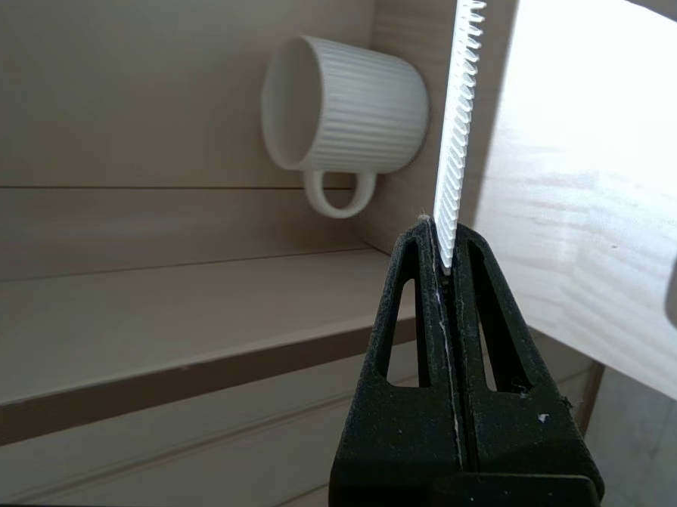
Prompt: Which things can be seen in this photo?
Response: A white mug, a black gripper, a white serrated strip and pale wooden shelving or panels.

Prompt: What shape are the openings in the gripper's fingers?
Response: Roughly triangular, with a flat base

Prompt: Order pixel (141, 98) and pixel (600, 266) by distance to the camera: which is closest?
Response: Pixel (600, 266), it seems.

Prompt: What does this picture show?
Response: A black gripper holds a thin white strip with a serrated edge, with a white ribbed mug in a pale wooden cabinet or shelf behind it.

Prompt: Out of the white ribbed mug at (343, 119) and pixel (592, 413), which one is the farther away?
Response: Pixel (592, 413) is deeper.

